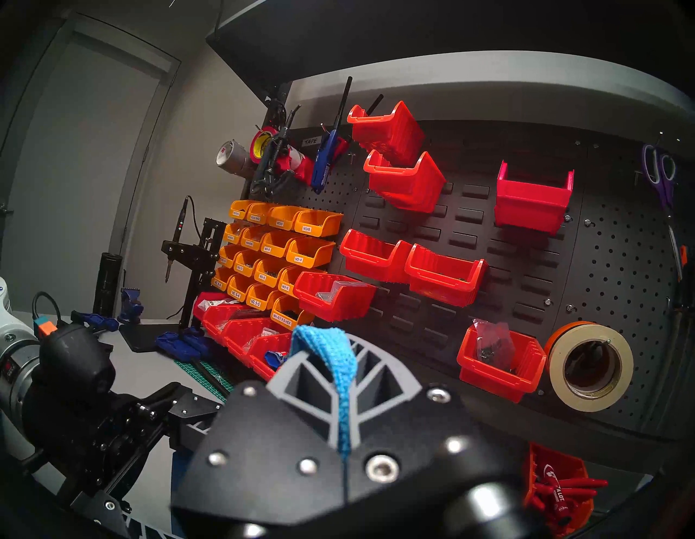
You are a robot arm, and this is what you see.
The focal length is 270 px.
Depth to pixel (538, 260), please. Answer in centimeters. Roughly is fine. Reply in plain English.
Looking through the camera, pixel (538, 260) is about 43 centimeters away.

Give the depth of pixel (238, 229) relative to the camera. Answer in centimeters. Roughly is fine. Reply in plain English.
Measured from the camera, pixel (238, 229) is 85 centimeters away.

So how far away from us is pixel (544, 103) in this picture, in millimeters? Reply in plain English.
From the viewpoint of this photo, pixel (544, 103) is 532 millimeters away.

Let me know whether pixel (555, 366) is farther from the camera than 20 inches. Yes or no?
no

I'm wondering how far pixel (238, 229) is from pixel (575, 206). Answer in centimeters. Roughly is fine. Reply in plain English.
distance from pixel (575, 206) to pixel (238, 229) is roughly 88 centimeters

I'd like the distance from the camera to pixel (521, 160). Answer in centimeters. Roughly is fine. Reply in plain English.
In camera coordinates, pixel (521, 160) has a depth of 46 centimeters.

